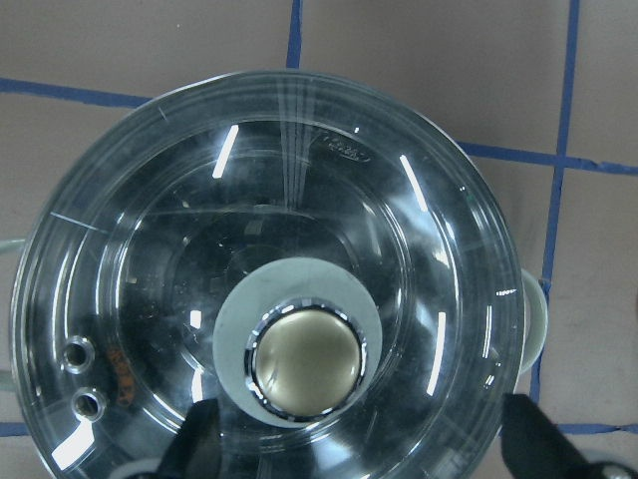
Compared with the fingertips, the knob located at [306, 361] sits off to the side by 1.8 cm to the left.
